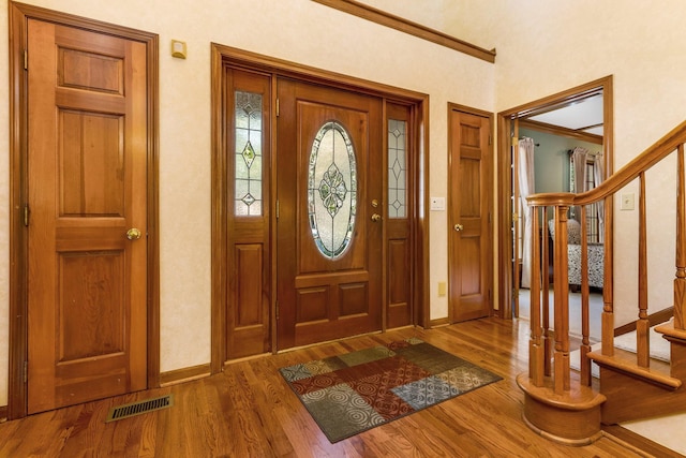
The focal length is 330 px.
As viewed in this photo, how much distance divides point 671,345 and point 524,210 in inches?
169

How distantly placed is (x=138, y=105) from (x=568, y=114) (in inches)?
208

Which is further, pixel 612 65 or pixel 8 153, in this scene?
pixel 612 65

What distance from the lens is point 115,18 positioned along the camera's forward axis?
186cm

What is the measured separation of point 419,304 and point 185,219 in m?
2.06

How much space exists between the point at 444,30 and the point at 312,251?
3238mm

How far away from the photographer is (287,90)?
97.0 inches

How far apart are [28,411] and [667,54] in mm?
4342

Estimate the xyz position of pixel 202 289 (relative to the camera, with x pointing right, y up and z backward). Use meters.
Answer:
(-0.89, -0.38, -2.11)

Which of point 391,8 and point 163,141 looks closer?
point 163,141

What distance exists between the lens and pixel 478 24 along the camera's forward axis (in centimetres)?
355

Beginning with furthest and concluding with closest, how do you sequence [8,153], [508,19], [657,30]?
1. [508,19]
2. [657,30]
3. [8,153]

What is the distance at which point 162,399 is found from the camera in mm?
1855

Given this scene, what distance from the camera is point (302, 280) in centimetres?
255

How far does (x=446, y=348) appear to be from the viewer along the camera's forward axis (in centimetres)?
257

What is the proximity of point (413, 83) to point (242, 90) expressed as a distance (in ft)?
4.82

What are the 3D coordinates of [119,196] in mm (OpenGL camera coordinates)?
(-1274, 183, -1902)

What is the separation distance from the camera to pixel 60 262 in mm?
1777

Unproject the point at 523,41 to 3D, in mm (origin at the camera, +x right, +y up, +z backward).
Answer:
(1682, 1747, -3107)

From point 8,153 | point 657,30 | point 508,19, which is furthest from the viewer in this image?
point 508,19

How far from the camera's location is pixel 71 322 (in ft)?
5.92

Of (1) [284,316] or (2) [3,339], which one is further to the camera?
(1) [284,316]

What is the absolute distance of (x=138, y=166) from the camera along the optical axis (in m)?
1.94
